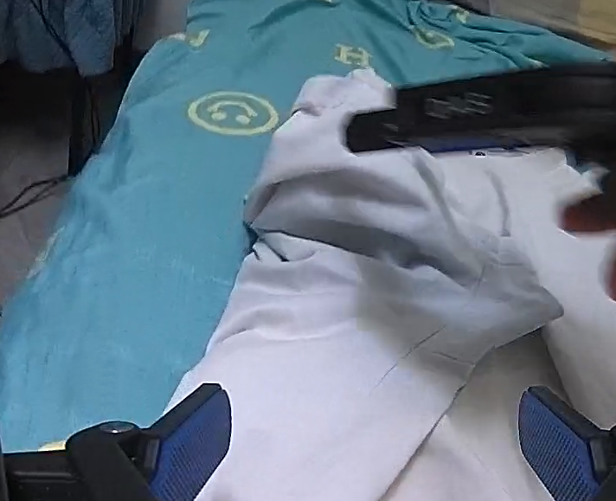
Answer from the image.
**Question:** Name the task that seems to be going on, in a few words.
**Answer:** folding or arranging a garment

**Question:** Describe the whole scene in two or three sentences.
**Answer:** A pale, wrinkled garment lies on a teal sheet printed with yellow smiley faces and letters. Two black jaws with blue ridged pads reach in from the bottom corners, and a blurry dark device with some fingertips beside it comes in from the right. Dark cables and some blue fabric can be seen at the upper left.

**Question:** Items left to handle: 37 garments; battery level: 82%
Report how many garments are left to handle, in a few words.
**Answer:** 37 garments

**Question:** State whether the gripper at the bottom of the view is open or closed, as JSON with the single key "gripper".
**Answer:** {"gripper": "open"}

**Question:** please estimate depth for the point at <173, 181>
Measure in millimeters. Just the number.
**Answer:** 433

